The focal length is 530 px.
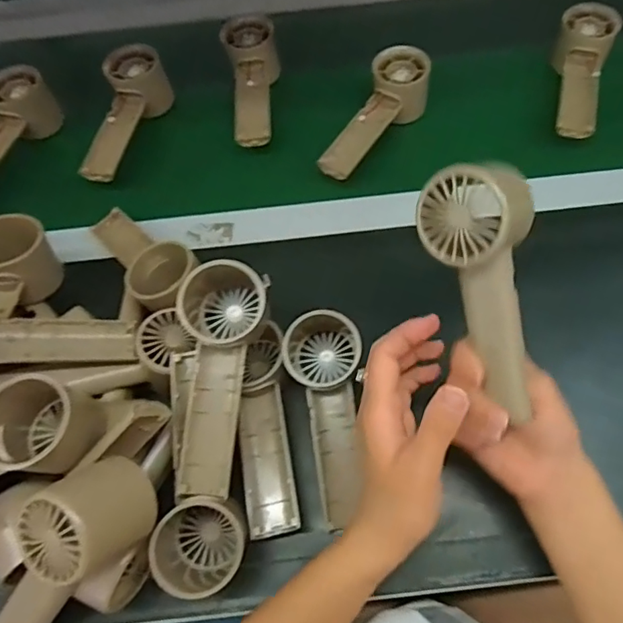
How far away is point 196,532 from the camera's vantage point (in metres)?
0.40

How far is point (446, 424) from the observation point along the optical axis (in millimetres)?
278

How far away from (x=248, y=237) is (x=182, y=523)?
10.12 inches

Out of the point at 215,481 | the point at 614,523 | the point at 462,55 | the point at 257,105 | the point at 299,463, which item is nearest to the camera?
the point at 614,523

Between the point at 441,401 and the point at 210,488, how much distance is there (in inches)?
7.14

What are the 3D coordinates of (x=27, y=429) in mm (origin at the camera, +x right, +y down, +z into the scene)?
(-199, 83, 399)

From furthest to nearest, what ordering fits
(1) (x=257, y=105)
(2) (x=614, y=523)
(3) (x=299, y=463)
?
(1) (x=257, y=105), (3) (x=299, y=463), (2) (x=614, y=523)

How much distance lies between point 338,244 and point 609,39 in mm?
355

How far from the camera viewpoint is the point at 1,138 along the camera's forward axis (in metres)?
0.57

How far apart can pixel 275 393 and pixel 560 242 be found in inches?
11.72

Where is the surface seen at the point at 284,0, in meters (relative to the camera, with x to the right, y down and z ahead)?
(-0.034, -0.424, 0.708)

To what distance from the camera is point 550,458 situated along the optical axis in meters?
0.32

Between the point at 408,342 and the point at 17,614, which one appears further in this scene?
the point at 17,614

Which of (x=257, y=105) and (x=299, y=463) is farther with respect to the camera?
(x=257, y=105)

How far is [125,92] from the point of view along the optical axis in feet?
1.87

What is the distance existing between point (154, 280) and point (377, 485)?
0.904 ft

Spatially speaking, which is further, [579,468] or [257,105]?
[257,105]

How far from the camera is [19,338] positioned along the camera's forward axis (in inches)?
15.67

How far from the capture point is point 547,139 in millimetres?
675

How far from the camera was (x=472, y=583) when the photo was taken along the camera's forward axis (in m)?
0.37

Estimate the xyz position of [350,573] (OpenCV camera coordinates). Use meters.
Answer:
(0.024, 0.154, 0.315)

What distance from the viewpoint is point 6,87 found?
1.920 ft

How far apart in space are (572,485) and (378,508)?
0.12 m
